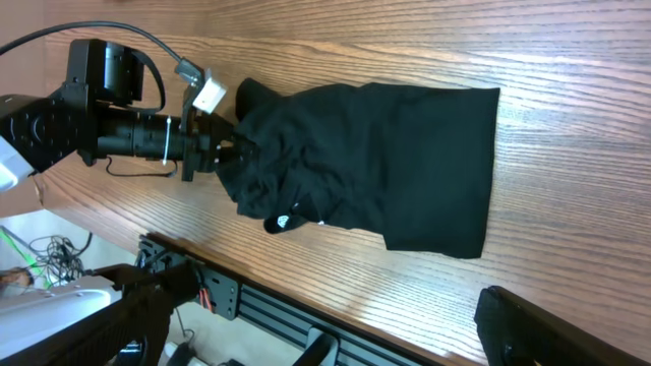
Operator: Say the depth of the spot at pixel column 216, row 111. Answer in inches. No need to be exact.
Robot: around 21 inches
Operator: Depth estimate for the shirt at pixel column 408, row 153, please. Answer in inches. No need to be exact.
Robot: around 15 inches
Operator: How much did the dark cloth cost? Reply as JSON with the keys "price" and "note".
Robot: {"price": null, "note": "The photo can't show what the cloth cost."}
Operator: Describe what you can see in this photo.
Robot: A black robot arm with a cable reaches in from the left, with its gripper at one end of a dark piece of cloth. The cloth is bunched up near the gripper and flatter at its other end. Dark gripper parts show along the bottom, and a metal frame and some loose wires can be seen past the table's edge.
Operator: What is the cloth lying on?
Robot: A wood-grain tabletop
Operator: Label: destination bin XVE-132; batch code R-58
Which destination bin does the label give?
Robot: The label gives the destination bin as XVE-132.
